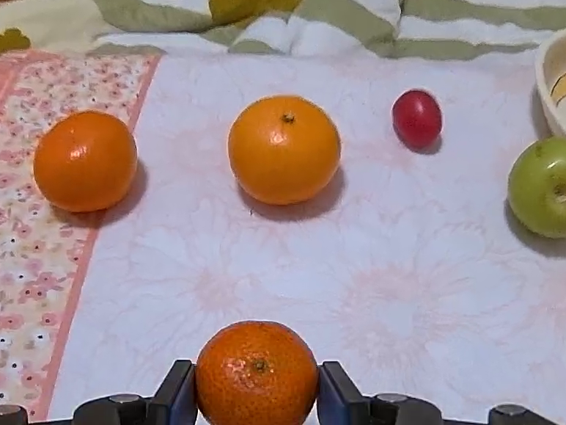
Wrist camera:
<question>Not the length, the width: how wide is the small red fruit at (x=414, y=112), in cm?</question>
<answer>Maybe 3.3 cm.</answer>
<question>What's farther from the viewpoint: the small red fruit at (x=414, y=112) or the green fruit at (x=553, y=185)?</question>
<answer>Looks like the small red fruit.</answer>
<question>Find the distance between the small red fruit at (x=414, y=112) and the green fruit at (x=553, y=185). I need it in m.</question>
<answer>Best guess: 0.094 m.</answer>
